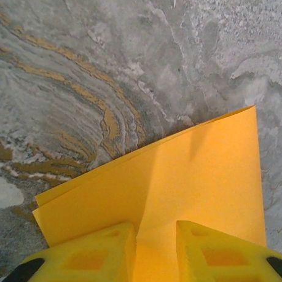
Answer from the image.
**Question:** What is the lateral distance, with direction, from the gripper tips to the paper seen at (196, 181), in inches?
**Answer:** Something like 0.8 in to the right.

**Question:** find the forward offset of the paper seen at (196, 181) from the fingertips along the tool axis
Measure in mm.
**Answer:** 22 mm forward.

